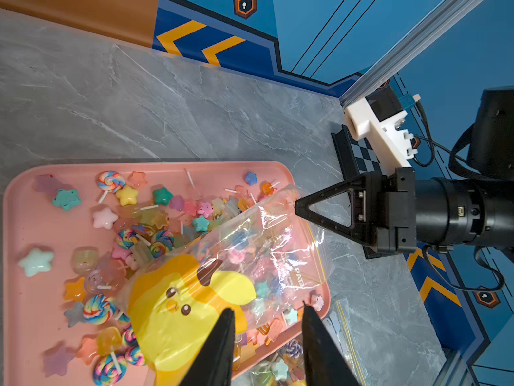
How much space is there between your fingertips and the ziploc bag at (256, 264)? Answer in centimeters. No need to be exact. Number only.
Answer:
11
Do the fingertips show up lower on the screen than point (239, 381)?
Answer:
no
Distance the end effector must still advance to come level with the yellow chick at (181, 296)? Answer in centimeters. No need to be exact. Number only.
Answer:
5
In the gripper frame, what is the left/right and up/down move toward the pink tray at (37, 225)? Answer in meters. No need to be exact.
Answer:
left 0.23; down 0.04
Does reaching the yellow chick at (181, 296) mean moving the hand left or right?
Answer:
left
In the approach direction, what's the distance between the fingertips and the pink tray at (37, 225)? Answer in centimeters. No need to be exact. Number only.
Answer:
12
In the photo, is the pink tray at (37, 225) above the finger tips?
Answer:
yes
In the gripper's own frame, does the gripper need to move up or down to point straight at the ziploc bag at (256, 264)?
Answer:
down
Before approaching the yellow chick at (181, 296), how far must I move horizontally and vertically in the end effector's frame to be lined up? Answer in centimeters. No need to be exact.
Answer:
left 7; down 5
